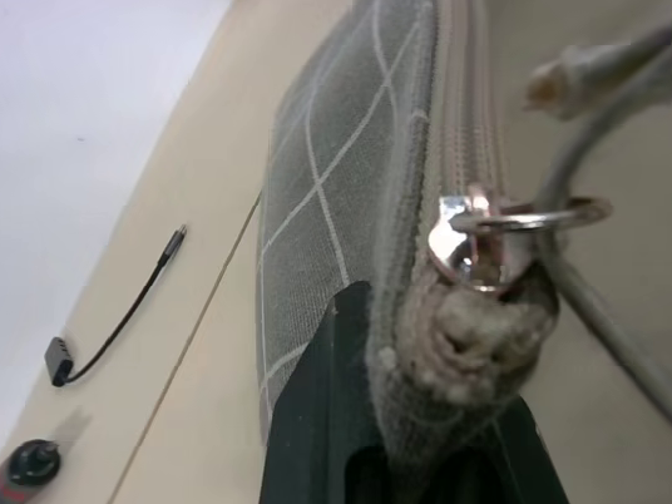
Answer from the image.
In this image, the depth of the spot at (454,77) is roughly 0.089 metres.
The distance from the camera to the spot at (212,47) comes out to 0.707 metres.
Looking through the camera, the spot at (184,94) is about 0.672 metres away.
